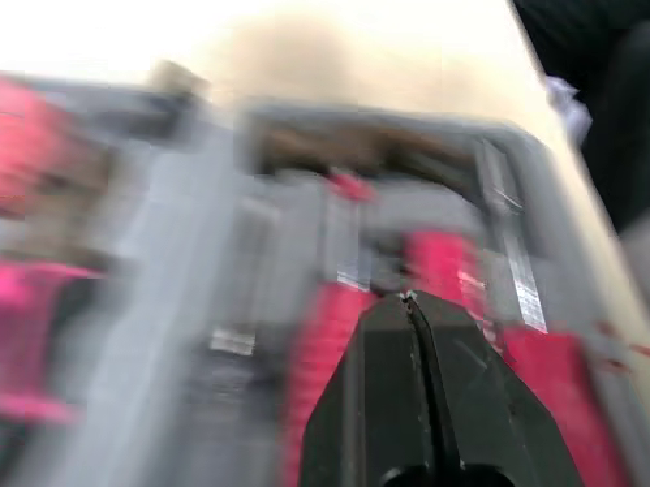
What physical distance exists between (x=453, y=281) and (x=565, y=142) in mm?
113

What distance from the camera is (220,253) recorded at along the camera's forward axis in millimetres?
153

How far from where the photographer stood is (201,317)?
137mm

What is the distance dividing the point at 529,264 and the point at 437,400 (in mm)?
102

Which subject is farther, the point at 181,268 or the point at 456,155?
the point at 456,155

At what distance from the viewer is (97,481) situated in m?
0.11

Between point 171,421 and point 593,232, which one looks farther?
point 593,232

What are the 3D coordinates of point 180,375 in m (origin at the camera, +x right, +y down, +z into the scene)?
(-0.035, 0.032, 0.126)

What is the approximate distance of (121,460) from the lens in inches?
4.42

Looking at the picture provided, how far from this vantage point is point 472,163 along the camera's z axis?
0.18 m

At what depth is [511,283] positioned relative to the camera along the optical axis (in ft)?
0.48

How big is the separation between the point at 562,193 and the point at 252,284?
116 mm

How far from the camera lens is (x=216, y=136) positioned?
0.626 ft

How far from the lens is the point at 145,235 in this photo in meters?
0.16

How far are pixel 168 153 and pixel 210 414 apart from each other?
100 mm

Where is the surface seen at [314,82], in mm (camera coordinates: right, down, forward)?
(-5, -76, 245)

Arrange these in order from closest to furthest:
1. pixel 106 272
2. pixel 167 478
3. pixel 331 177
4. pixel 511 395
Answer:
pixel 511 395 → pixel 167 478 → pixel 106 272 → pixel 331 177

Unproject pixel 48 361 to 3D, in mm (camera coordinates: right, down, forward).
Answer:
(-65, 28, 123)

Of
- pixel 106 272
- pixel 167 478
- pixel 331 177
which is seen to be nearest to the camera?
pixel 167 478

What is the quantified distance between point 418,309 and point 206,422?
2.55 inches

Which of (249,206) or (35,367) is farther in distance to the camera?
(249,206)

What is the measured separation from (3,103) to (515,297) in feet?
0.62

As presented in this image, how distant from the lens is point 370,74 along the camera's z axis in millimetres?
252
